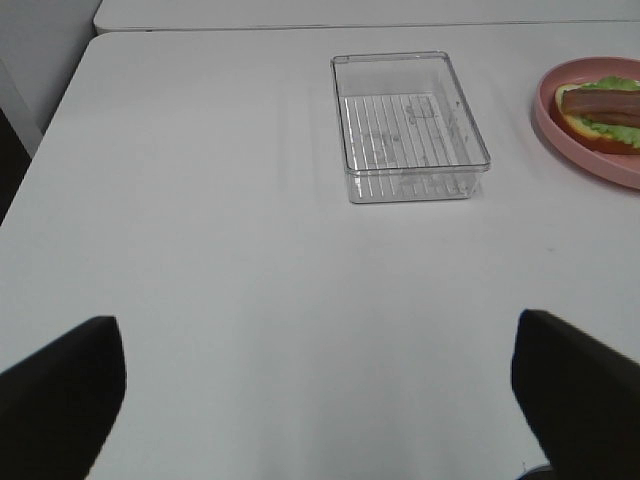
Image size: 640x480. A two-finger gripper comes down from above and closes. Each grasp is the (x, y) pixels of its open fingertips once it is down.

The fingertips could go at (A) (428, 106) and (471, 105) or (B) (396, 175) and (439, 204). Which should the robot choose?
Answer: A

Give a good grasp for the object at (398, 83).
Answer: [[433, 119], [472, 109]]

